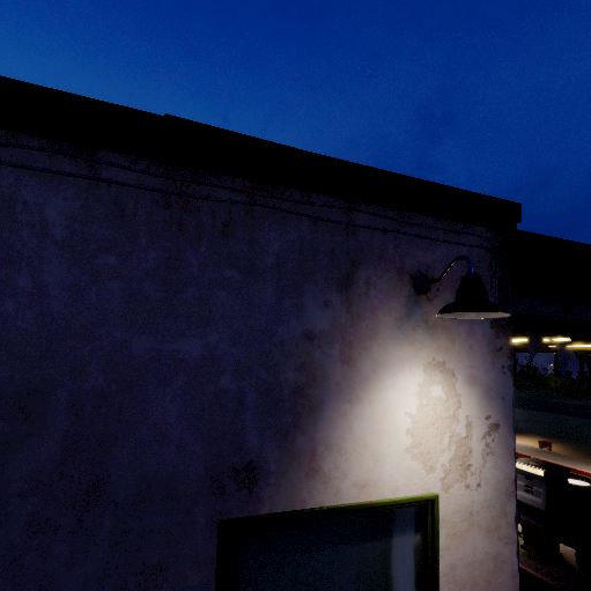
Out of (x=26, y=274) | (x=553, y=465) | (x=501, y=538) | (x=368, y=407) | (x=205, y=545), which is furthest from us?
(x=553, y=465)

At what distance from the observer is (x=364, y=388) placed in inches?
109

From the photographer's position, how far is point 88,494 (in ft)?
6.56

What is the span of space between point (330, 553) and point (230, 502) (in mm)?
874

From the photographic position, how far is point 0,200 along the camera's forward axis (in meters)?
2.04

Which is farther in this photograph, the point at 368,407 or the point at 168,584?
the point at 368,407

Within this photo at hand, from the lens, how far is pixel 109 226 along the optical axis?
2239 mm

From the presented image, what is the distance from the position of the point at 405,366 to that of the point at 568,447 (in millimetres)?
17460

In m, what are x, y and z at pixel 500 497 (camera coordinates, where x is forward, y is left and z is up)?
(3.13, -1.75, -1.74)

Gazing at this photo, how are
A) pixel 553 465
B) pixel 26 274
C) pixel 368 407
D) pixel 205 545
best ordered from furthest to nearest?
1. pixel 553 465
2. pixel 368 407
3. pixel 205 545
4. pixel 26 274

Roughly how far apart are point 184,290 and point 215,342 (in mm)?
390

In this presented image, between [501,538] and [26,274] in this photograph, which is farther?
[501,538]

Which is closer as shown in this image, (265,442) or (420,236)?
(265,442)

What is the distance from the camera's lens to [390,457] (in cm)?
277

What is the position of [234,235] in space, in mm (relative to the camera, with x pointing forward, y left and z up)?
(2534, 420, 404)

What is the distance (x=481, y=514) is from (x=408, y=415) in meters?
1.11

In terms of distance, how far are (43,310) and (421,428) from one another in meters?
2.75

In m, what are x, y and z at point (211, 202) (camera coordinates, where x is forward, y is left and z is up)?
(2.50, 0.57, 0.62)

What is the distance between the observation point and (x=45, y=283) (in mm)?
2067

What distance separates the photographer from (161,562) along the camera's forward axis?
6.85 ft

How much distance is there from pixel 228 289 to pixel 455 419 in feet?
7.04

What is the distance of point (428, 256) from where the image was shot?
3.16 m

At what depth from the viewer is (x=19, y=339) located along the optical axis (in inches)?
78.0
